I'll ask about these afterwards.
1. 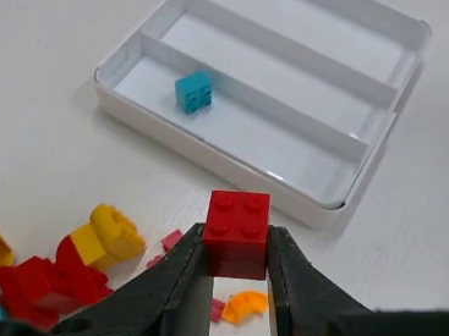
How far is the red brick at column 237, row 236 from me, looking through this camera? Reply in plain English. Around 12.0 cm.
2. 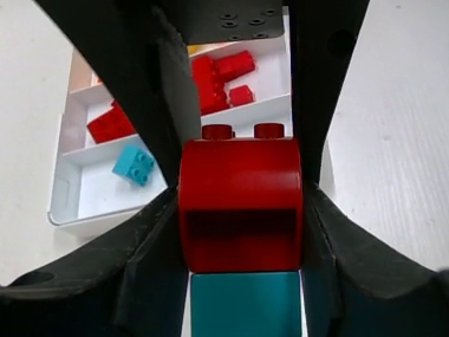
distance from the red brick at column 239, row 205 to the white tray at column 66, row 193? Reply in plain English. Around 41.9 cm, point to point.
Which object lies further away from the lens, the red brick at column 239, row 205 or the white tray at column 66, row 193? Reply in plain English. The white tray is further.
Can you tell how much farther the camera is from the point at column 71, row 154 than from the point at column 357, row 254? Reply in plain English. by 42.1 cm
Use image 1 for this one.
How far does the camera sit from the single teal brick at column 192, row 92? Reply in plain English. Roughly 46.8 cm from the viewpoint.
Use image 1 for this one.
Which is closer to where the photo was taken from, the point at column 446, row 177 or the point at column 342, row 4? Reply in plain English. That would be the point at column 446, row 177.
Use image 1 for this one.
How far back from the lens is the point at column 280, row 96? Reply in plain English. It's roughly 50.4 cm from the lens.
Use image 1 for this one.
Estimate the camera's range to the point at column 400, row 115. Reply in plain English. 50.8 cm or so.
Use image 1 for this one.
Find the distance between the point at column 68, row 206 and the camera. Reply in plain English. 44.2 cm, roughly.
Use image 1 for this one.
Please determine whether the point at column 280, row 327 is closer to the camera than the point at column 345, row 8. Yes.
